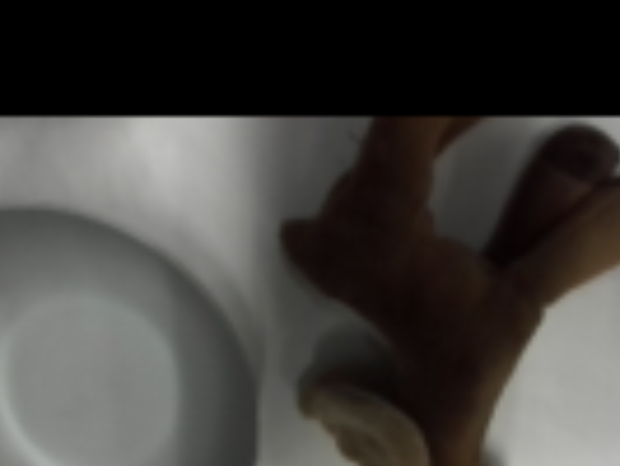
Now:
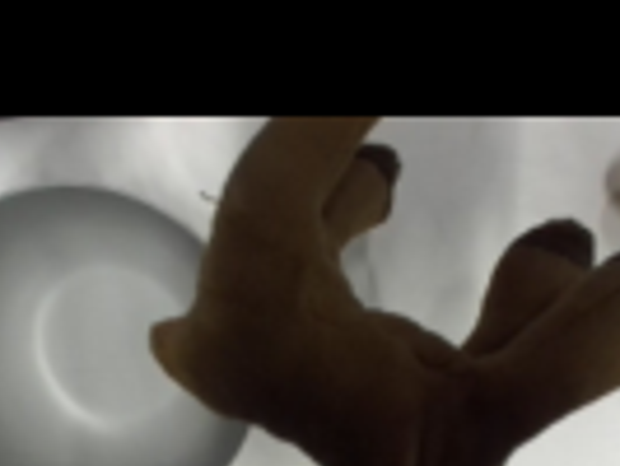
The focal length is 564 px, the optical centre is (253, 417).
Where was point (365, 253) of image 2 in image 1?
hidden
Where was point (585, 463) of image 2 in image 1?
out of view
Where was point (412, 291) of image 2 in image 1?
hidden
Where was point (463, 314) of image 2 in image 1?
hidden
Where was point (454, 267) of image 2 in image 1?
hidden
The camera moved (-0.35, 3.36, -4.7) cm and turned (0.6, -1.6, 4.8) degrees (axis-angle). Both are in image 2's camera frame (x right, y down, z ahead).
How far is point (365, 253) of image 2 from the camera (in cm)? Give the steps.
Match in image 1: hidden, so can't triangulate
Depth by eye ~ 30.9 cm
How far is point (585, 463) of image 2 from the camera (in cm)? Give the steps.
Match in image 1: out of view, so can't triangulate
Depth by eye ~ 33.8 cm
